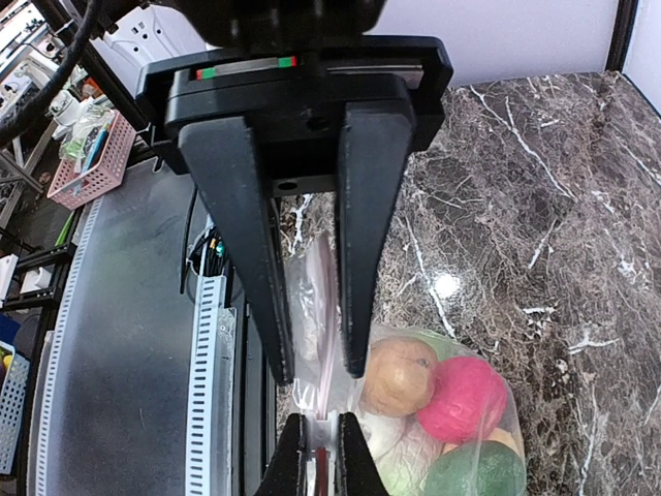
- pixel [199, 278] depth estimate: 507 millimetres
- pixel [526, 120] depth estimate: 481 millimetres
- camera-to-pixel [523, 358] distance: 329 millimetres
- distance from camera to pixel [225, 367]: 425 millimetres
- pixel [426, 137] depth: 124 millimetres
